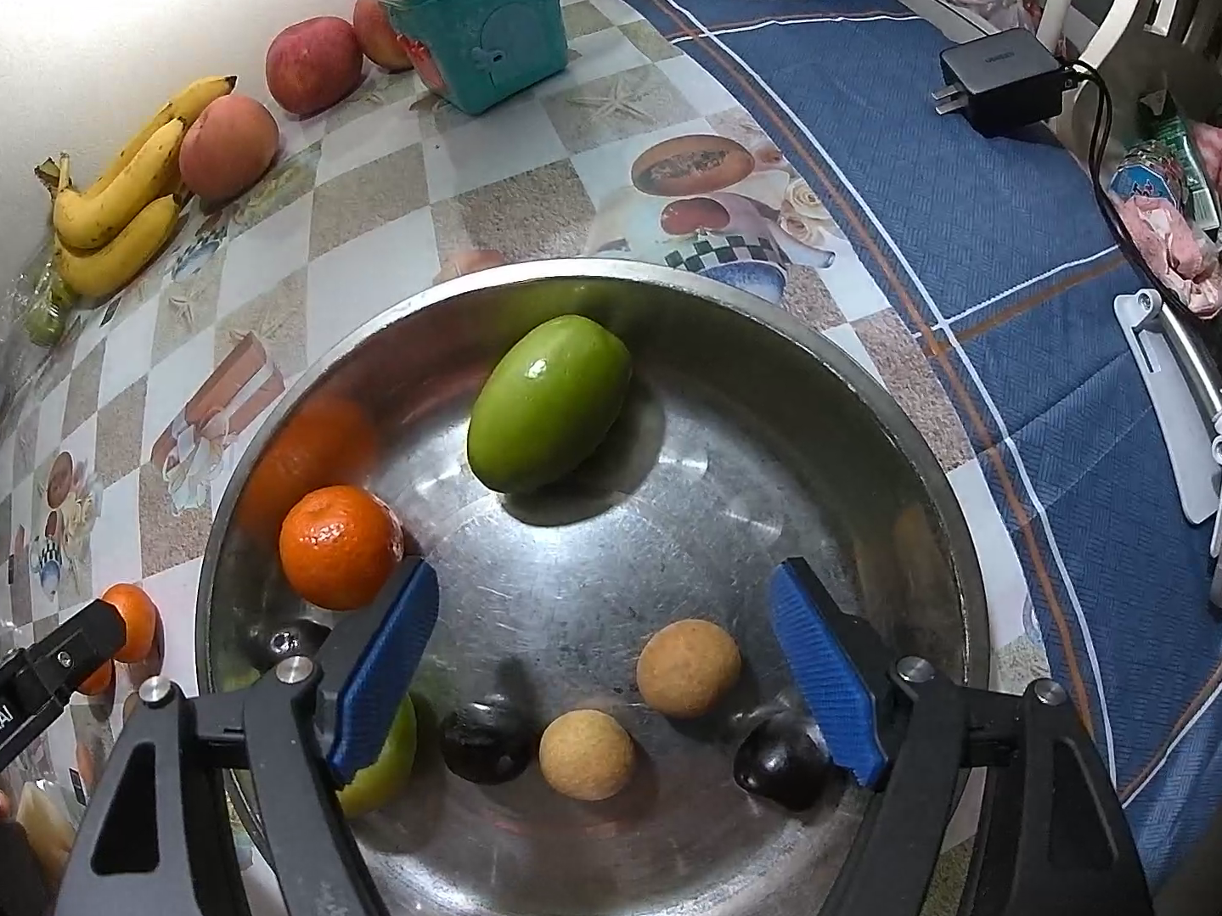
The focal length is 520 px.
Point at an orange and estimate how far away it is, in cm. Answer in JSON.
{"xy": [340, 547], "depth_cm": 13.3}
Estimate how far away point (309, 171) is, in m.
0.250
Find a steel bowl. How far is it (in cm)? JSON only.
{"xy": [755, 446], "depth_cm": 15.3}
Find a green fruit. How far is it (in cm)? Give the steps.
Pixel: (548, 405)
Edges: (492, 489), (600, 326)
Apparent span = sqrt((600 - 492)^2 + (489 - 326)^2) = 196 px
Real span: about 5.6 cm
Distance = focal length * real span / apparent span = 520 * 5.6 / 196 = 14.9 cm
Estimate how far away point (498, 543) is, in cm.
16.0
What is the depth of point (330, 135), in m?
0.263
